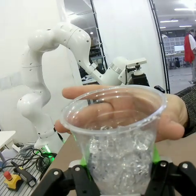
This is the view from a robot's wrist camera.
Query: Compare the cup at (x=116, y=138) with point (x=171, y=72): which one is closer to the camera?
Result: the cup at (x=116, y=138)
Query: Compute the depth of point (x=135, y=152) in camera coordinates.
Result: around 8.5 cm
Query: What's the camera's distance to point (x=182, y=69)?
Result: around 546.6 cm
